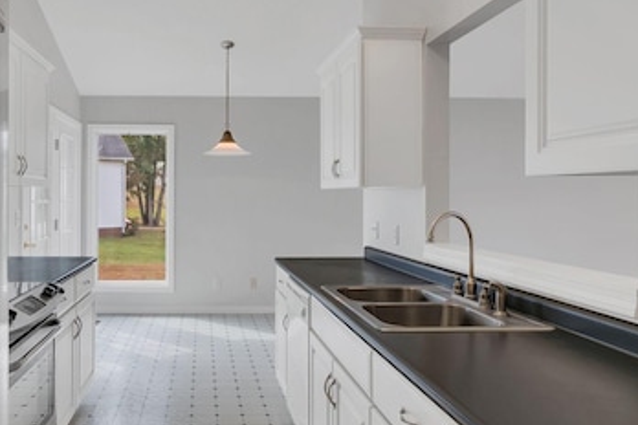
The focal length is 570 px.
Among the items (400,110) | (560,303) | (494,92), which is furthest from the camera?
(494,92)

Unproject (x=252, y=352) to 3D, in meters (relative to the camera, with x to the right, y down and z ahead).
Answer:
(-0.57, 1.16, 4.72)

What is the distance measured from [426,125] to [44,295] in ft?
6.38

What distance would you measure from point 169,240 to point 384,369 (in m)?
4.90

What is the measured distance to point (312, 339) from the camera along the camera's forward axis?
254cm

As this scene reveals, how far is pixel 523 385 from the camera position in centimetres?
131

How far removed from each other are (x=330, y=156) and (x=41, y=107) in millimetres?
1648

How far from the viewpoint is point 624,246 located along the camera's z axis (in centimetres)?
573

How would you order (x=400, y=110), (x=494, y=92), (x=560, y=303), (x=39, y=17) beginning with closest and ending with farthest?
(x=560, y=303) < (x=400, y=110) < (x=39, y=17) < (x=494, y=92)

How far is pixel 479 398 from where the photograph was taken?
1.20 meters

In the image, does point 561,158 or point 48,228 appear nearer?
point 561,158

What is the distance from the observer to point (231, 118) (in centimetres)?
620

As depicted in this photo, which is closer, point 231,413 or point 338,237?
point 231,413

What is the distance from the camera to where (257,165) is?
6292 millimetres

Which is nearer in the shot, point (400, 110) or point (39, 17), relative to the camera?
point (400, 110)

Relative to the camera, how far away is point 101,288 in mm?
5938

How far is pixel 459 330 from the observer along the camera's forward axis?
1.79 metres

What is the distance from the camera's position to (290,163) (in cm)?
638

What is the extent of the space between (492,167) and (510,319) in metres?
4.27

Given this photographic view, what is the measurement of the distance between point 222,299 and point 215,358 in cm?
174

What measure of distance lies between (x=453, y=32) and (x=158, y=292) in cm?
444

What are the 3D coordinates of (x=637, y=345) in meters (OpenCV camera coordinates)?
(0.76, 0.33, 1.57)

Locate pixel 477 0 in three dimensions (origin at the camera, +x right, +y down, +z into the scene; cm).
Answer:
(61, -84, 240)
